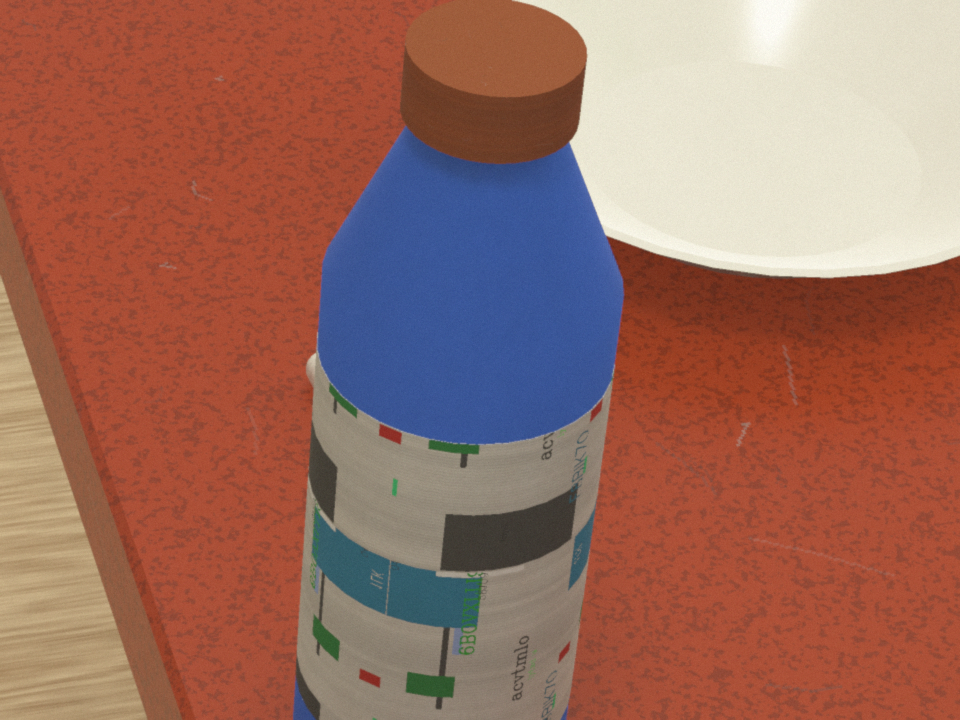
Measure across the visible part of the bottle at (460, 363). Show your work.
Physical size: about 5.2 cm
Edges: (316, 353), (613, 375)
Size in pixels = sqrt((613 - 316)^2 + (375 - 353)^2) = 298 px
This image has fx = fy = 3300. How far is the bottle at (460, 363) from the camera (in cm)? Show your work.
Distance = focal length * physical size / size in pixels = 3300 * 5.2 / 298 = 57.6 cm
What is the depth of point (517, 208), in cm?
54.4
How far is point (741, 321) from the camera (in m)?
0.749
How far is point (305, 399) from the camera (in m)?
0.714
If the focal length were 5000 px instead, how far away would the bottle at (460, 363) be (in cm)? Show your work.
Distance = focal length * physical size / size in pixels = 5000 * 5.2 / 298 = 87.2 cm
